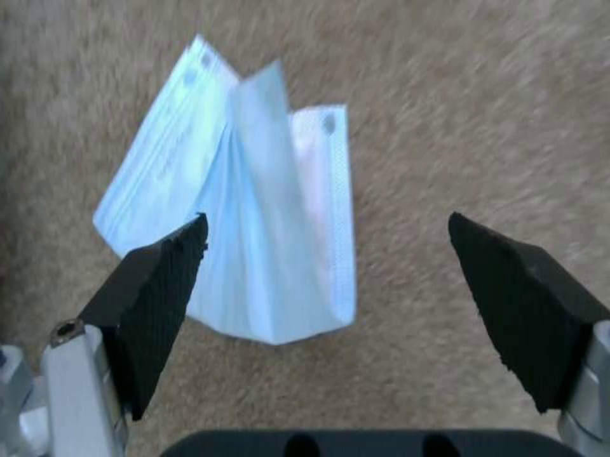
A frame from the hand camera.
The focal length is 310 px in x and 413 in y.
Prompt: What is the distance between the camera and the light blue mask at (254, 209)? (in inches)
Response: 5.5in.

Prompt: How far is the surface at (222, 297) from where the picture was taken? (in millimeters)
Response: 137mm.

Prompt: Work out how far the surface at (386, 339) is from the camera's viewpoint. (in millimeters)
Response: 132mm.

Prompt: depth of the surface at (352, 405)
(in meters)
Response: 0.131m.

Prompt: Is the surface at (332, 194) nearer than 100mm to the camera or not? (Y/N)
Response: N.

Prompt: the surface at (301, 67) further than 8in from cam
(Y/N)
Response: N.

